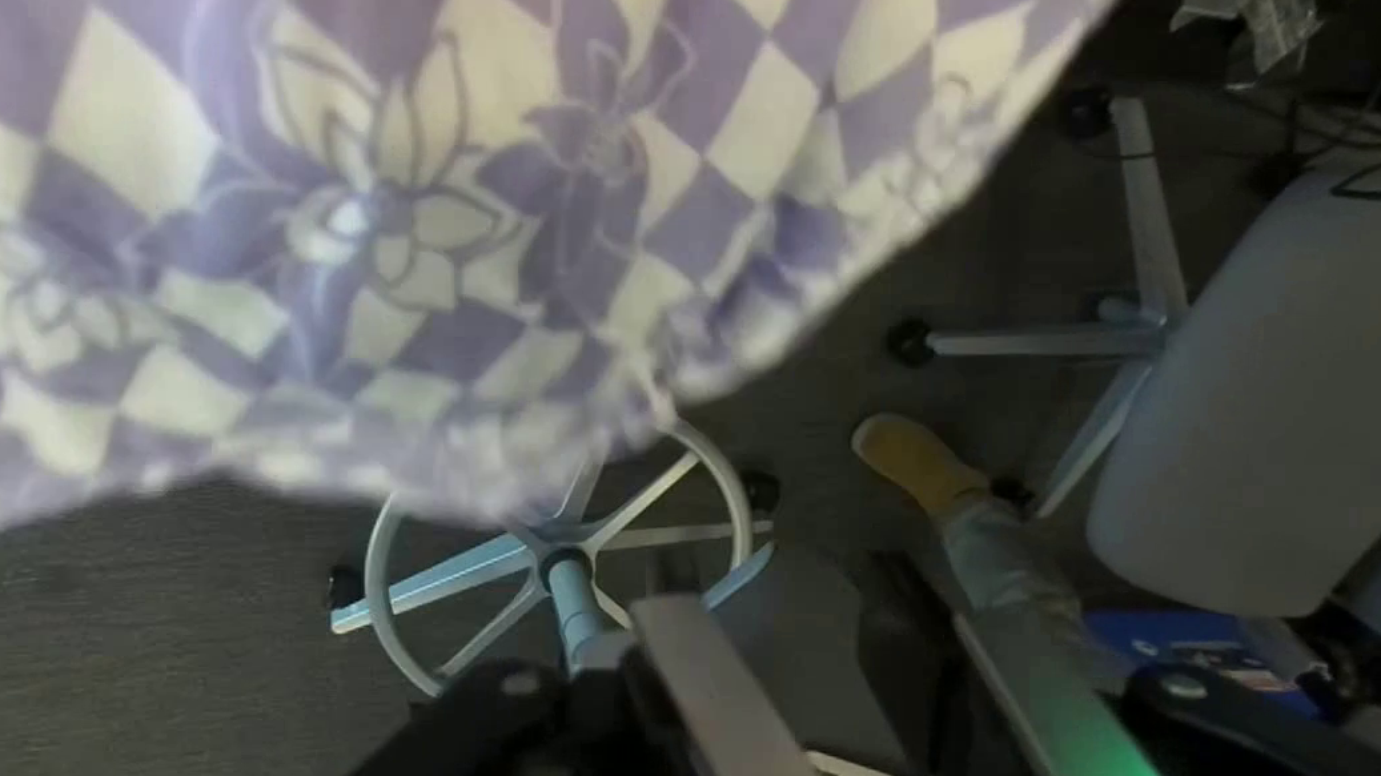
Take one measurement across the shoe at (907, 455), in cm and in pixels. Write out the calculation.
Actual size: about 20.3 cm
Opposite edges: (864, 420), (966, 502)
Size in the image = sqrt((966 - 864)^2 + (502 - 420)^2) = 131 px
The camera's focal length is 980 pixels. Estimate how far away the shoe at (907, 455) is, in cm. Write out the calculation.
Depth = focal length * actual size / size in the image = 980 * 20.3 / 131 = 151.9 cm
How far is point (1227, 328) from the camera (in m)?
0.983
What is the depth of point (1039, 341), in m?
1.466
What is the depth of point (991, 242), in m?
1.471
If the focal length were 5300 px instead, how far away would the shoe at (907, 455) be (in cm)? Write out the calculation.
Depth = focal length * actual size / size in the image = 5300 * 20.3 / 131 = 821.3 cm
